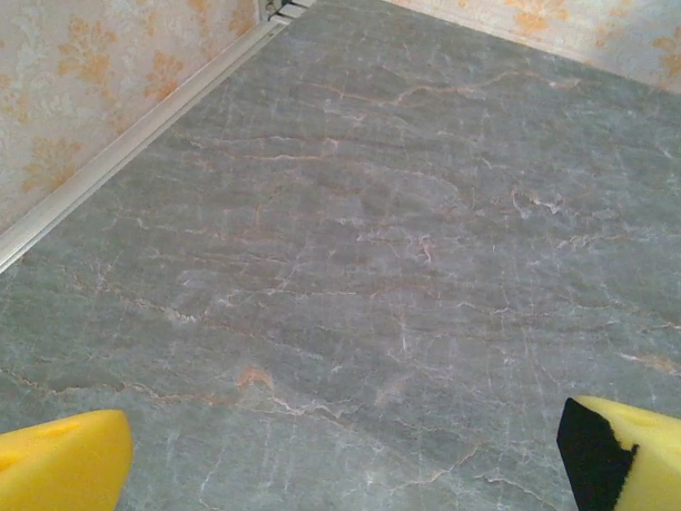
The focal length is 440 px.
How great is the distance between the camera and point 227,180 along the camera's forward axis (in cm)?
32.0

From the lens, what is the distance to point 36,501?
6.7 centimetres

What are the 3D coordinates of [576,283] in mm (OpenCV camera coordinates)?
(157, 18, 289)

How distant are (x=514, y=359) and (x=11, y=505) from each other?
246 millimetres

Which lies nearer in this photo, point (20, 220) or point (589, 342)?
point (589, 342)

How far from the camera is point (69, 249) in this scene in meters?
0.278

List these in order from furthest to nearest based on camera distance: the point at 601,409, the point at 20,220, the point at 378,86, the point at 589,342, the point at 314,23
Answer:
the point at 314,23 > the point at 378,86 > the point at 20,220 > the point at 589,342 > the point at 601,409

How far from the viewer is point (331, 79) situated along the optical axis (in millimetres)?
398

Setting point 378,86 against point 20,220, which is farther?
point 378,86

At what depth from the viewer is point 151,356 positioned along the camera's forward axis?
24.1 cm

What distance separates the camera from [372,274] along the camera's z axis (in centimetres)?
28.2

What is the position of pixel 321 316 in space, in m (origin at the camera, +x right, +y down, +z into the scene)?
(-0.012, 0.037, 0.263)

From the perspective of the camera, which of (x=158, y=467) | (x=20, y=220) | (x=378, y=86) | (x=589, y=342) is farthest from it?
(x=378, y=86)

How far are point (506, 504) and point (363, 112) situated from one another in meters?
0.299

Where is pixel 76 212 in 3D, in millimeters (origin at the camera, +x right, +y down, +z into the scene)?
(-180, -30, 295)

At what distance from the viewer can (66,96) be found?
33.8 centimetres

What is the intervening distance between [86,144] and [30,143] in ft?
0.162

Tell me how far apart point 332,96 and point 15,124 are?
24.2 cm

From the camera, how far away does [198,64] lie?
0.463 m

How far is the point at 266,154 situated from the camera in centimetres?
33.8

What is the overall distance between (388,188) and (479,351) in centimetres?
13.4

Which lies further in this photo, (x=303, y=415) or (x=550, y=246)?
(x=550, y=246)

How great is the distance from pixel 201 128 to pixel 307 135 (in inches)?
3.34
